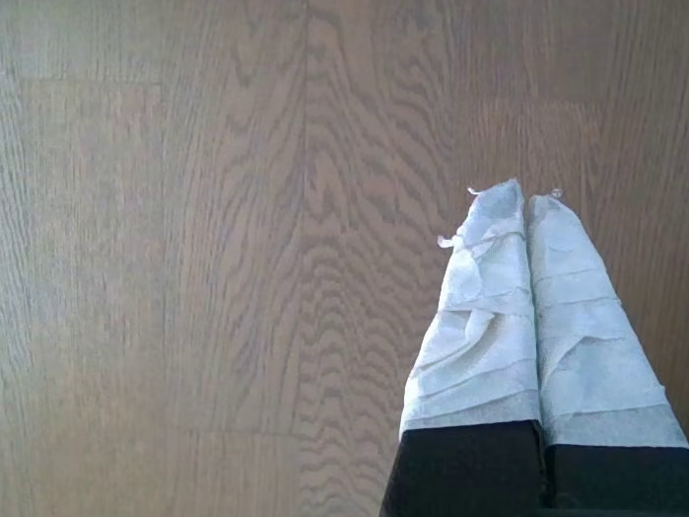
- how far between the surface at (351, 262) and the surface at (265, 110)
Answer in a sentence.
- The vector from the surface at (351, 262) to the surface at (265, 110) has a length of 16.1 cm.
- What's the straight distance from the surface at (274, 512) over to the surface at (175, 255)? Answer in a sentence.
- A string stretched from the surface at (274, 512) to the surface at (175, 255) would measure 27.6 cm.
- Straight-line distance, the surface at (182, 207) to the surface at (31, 258)? Answer in a sentence.
- The vector from the surface at (182, 207) to the surface at (31, 258) has a length of 16.1 cm.
- Is the surface at (351, 262) out past 29 cm from the camera? (Y/N)
- Y
- Estimate the camera's range to the surface at (265, 110). Answer in a sentence.
- The surface at (265, 110) appears at a camera distance of 60.7 cm.
- Looking at this photo, what's the depth of the surface at (175, 255)? Answer in a sentence.
- The depth at the surface at (175, 255) is 64.9 cm.
